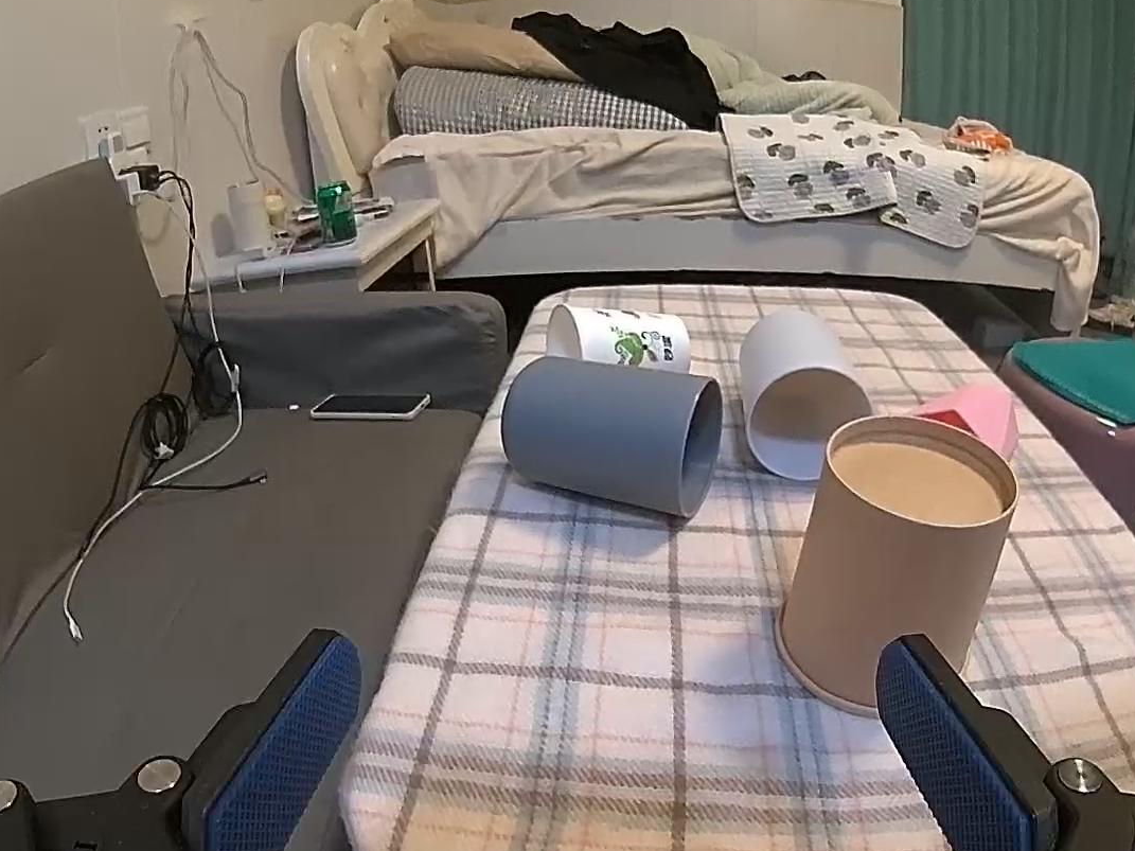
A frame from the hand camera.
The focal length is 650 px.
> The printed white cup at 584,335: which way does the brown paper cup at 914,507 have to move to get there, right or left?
left
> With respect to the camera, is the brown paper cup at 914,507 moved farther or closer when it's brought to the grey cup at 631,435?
farther
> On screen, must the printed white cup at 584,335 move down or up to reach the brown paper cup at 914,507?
down
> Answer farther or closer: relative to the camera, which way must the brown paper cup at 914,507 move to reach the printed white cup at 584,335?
farther
